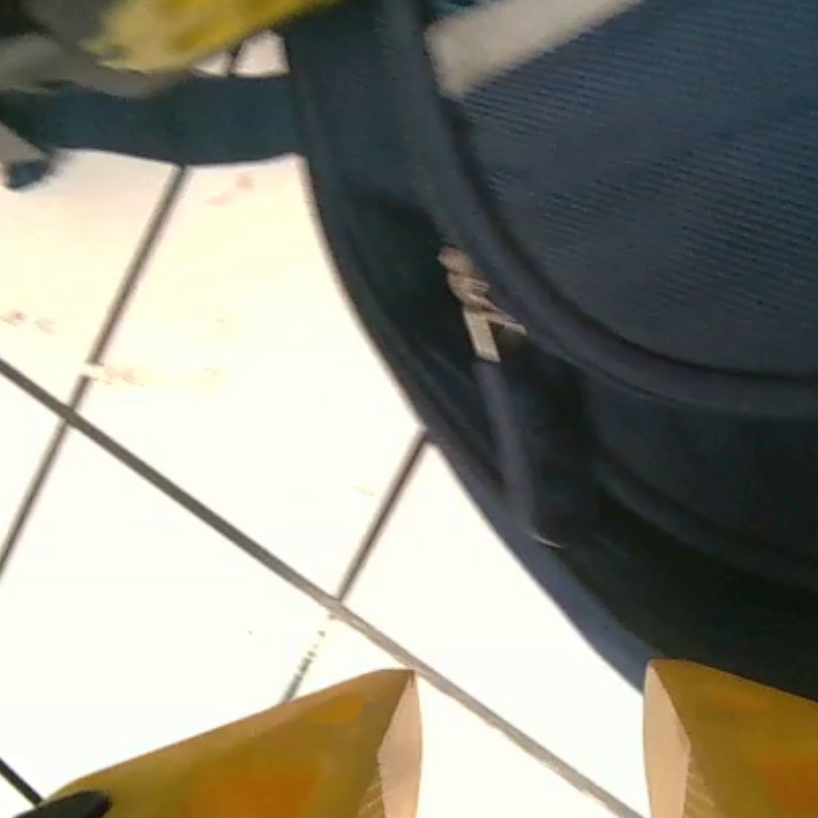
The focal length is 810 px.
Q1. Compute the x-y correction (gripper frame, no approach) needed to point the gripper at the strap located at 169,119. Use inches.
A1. left 3.7 inches, up 1.8 inches

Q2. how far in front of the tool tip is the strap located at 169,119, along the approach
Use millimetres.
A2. 160 millimetres

